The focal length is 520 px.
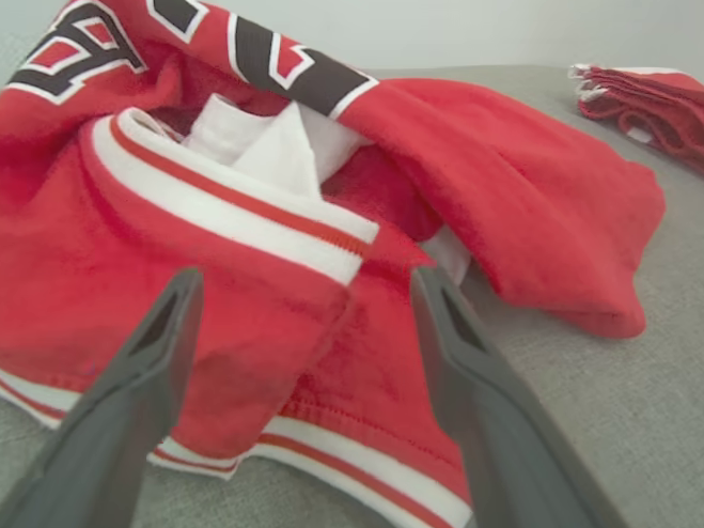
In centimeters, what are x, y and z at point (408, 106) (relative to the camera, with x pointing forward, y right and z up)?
(17.5, 1.9, 5.3)

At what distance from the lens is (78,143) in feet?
0.466

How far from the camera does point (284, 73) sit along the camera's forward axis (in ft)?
0.551

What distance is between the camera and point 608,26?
82.7 cm

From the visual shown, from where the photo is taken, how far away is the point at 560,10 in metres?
0.756

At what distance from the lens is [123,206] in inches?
5.07

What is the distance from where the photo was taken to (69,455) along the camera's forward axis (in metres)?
0.063

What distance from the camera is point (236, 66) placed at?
0.170 m

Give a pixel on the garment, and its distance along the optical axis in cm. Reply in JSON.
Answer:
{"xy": [259, 215], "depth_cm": 12.1}

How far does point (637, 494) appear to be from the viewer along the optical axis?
185mm

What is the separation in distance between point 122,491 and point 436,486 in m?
0.095

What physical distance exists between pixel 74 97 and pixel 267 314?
0.296 ft

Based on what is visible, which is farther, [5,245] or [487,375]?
[5,245]

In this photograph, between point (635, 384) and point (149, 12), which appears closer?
point (149, 12)

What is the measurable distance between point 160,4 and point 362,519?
0.179m

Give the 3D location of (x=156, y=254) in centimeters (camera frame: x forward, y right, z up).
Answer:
(12.7, -5.0, 0.3)

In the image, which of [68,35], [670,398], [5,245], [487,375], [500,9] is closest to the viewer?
[487,375]

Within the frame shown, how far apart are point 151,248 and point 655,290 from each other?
9.80 inches
